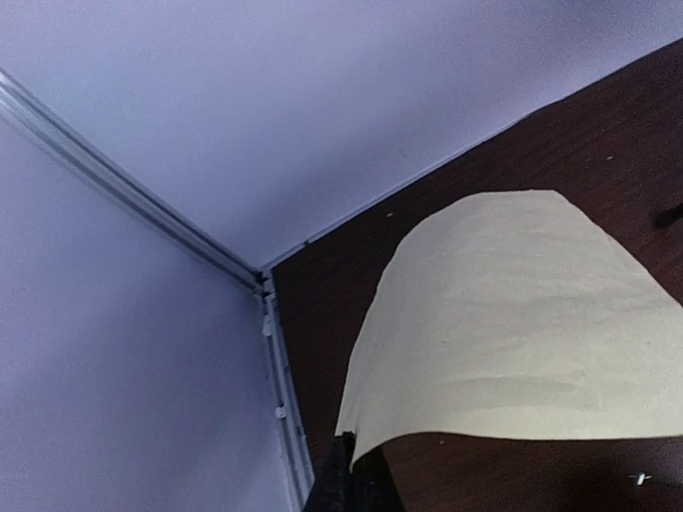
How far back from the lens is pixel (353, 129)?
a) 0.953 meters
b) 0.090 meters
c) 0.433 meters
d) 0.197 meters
c
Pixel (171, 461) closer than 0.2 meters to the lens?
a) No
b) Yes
a
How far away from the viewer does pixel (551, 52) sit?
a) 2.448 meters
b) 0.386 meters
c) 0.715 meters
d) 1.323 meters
b
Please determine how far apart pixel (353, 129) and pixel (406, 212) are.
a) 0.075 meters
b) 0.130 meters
b
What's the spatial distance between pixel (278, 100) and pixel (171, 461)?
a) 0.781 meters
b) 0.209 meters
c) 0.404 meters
c
